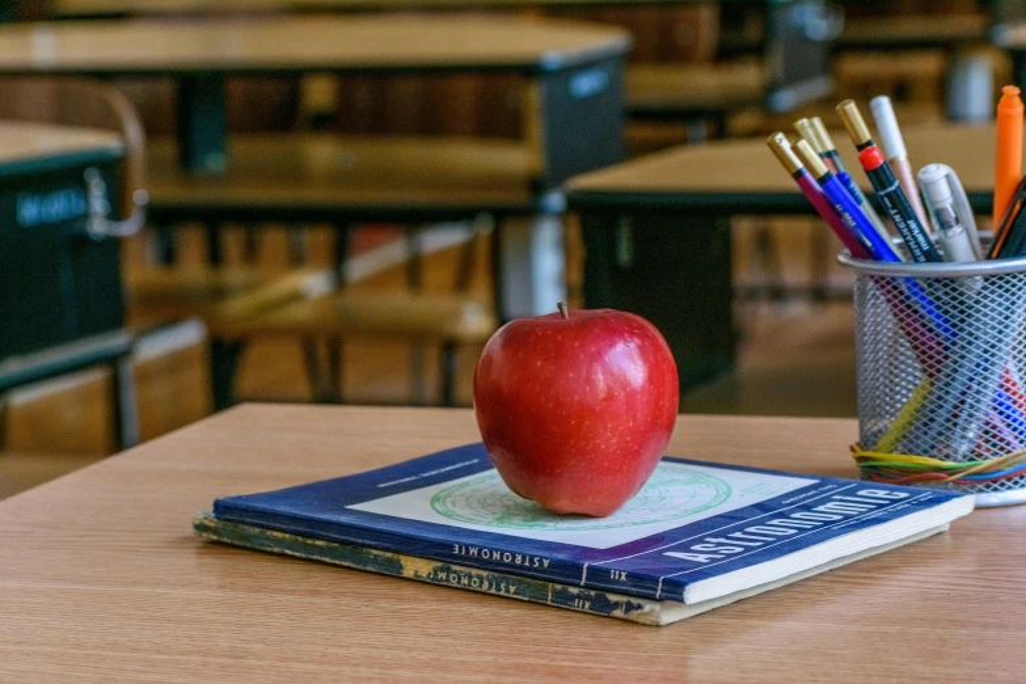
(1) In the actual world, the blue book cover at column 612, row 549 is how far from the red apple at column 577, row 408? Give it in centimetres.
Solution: ~6.2 cm.
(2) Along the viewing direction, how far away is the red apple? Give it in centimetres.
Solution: ~96.3 cm.
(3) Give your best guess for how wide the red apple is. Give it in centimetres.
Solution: ~8.1 cm.
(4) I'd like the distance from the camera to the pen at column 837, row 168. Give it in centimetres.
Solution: ~105.6 cm.
